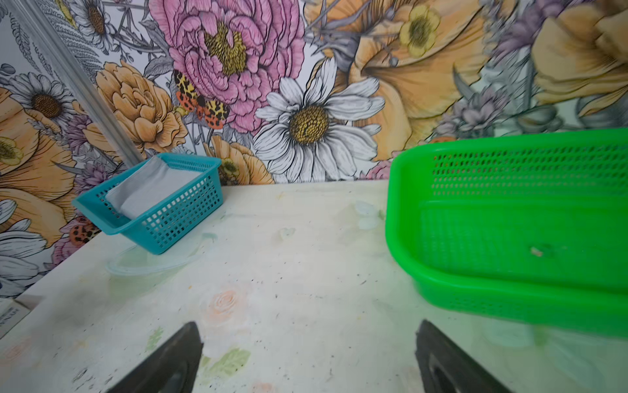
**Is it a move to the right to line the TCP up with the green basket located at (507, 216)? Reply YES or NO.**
YES

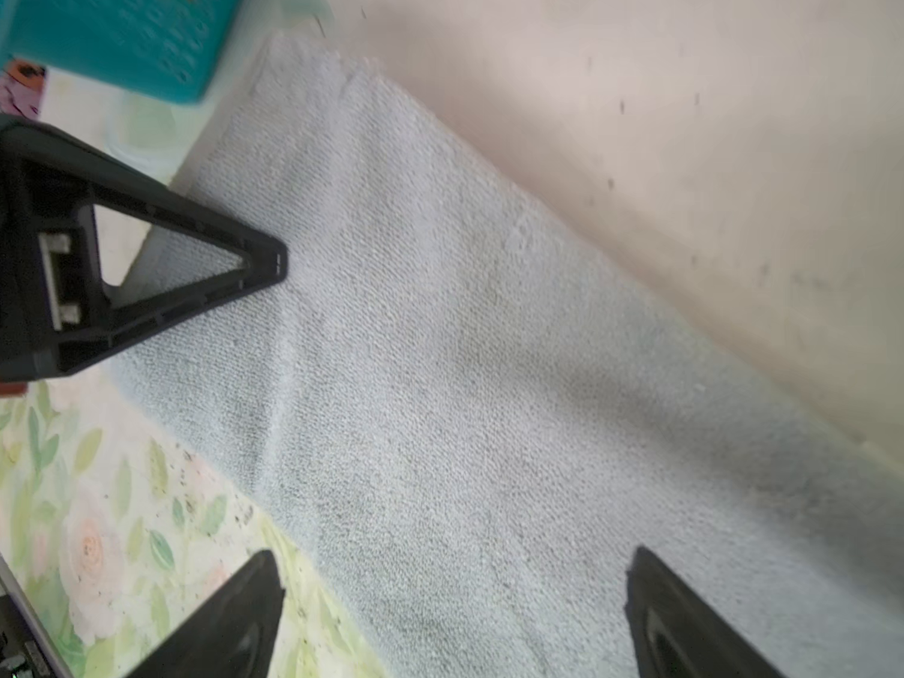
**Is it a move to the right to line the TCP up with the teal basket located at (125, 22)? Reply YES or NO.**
NO

